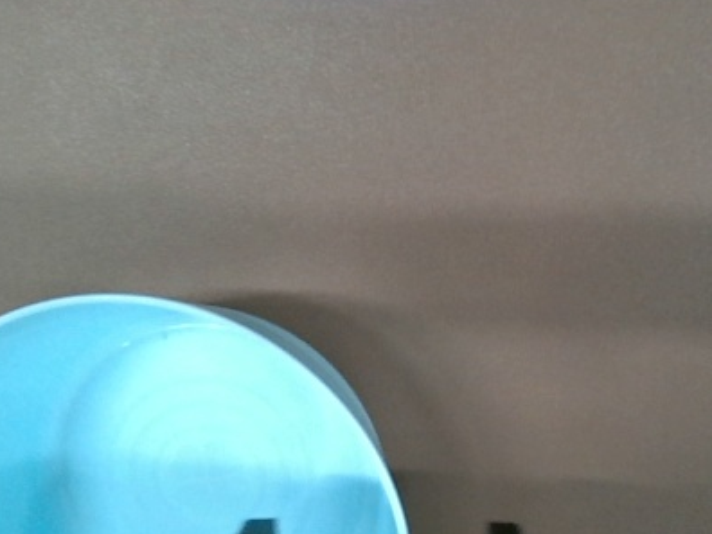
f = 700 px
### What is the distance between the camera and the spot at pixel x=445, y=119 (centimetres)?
around 17.0 cm

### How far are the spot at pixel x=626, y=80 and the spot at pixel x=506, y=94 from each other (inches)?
around 1.1 in

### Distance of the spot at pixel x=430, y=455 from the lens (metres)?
around 0.182 m

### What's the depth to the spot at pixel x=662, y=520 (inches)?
around 6.9 in

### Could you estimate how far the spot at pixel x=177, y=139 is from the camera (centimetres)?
around 18.1 cm

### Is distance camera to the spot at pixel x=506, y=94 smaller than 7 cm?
no

